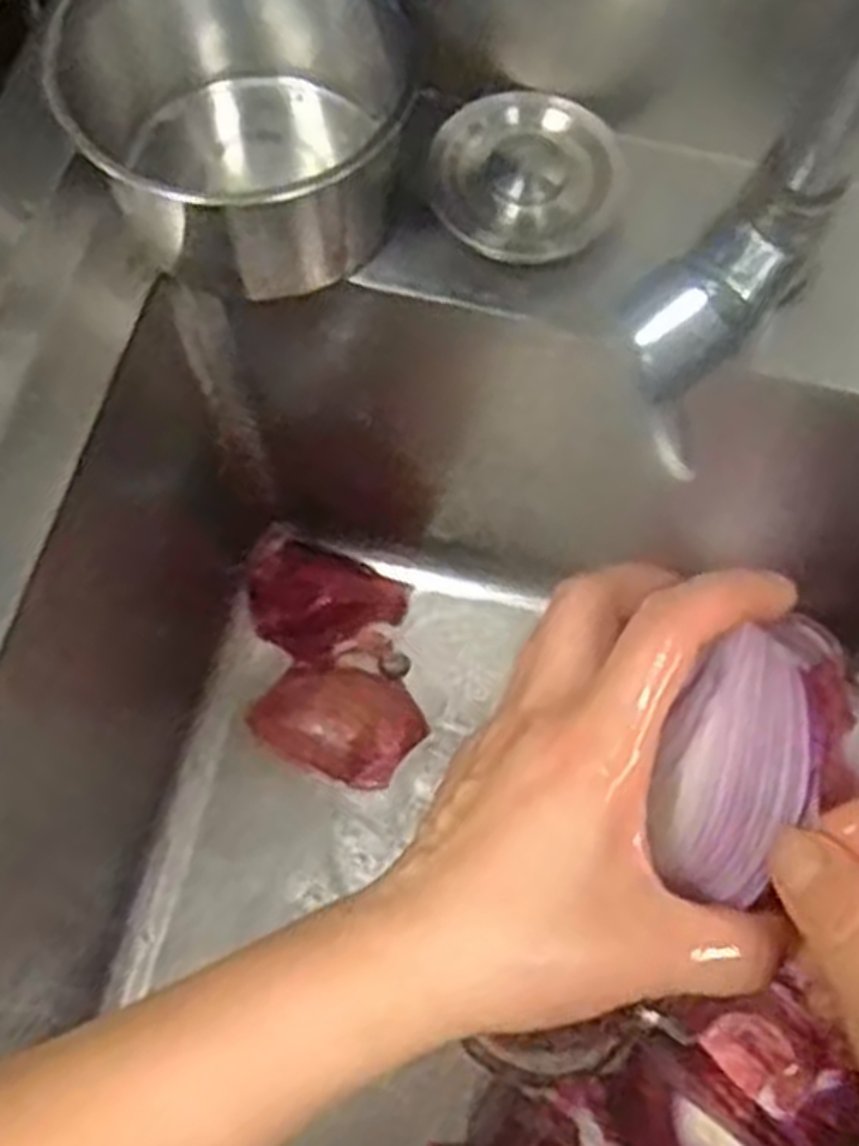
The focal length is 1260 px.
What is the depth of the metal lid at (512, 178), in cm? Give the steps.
Opposite edges: (424, 178), (624, 178)
True size ≈ 8.4 cm
Size in the image = 624 − 424 = 200 px
Depth = focal length × true size ÷ size in the image = 1260 × 8.4 ÷ 200 = 52.9 cm
